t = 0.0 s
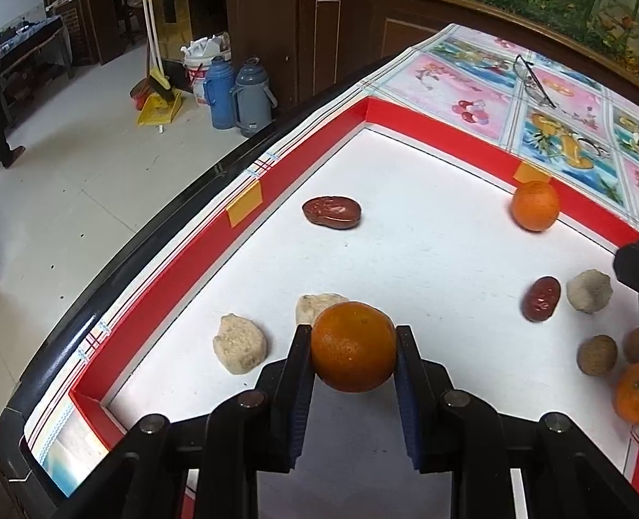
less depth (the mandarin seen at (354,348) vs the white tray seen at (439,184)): mandarin
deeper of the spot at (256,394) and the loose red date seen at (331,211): loose red date seen at (331,211)
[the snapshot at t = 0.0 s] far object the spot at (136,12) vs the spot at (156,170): spot at (136,12)
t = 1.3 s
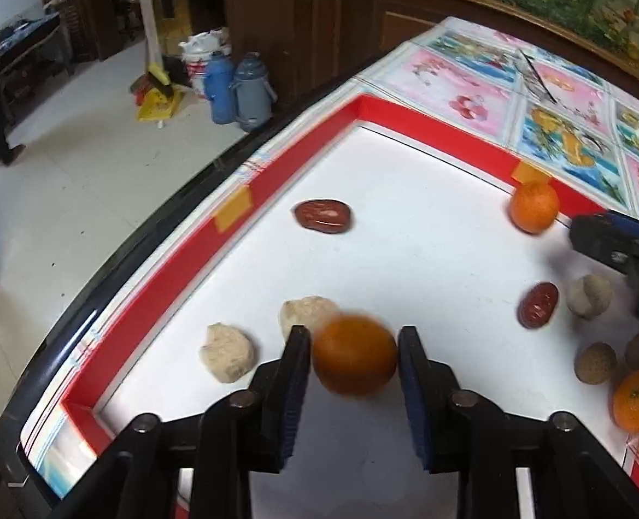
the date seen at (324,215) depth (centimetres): 16
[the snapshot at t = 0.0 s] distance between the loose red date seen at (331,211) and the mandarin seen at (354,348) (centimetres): 9
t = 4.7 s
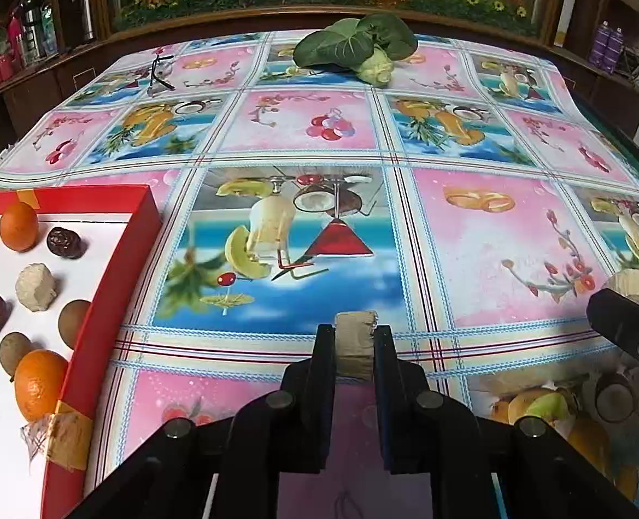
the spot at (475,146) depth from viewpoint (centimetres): 24
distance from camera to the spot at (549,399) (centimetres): 11
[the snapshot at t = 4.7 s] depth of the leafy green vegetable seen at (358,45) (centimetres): 30
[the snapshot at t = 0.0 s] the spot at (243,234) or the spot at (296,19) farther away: spot at (296,19)
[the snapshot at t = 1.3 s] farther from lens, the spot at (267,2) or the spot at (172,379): spot at (267,2)
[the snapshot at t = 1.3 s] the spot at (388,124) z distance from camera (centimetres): 22
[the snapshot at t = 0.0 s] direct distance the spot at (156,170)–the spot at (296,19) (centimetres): 85
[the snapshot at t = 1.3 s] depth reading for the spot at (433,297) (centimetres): 15
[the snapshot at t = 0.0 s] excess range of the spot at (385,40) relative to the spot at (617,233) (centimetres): 91
